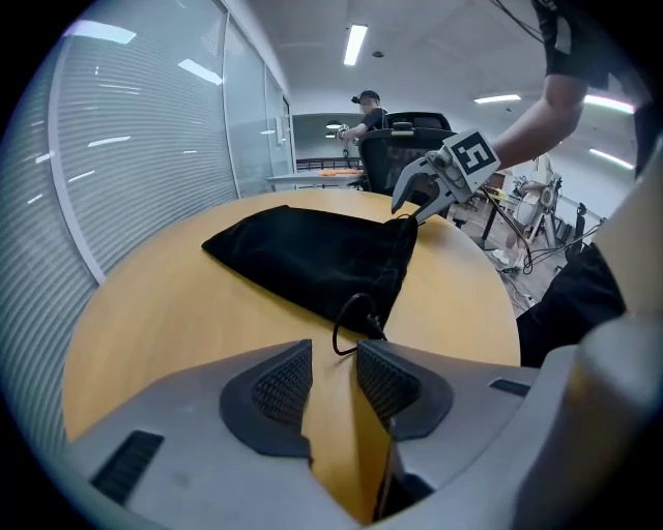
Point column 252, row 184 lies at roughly 132.5 cm from the camera.
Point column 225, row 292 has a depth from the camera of 15.9 cm.
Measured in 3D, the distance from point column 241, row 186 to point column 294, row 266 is 138.4 cm.
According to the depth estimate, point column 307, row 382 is 9.7 cm from the camera.
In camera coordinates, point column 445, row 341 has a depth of 10.7 cm.
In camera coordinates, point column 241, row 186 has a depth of 113.5 cm.
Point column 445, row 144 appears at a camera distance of 17.3 cm.
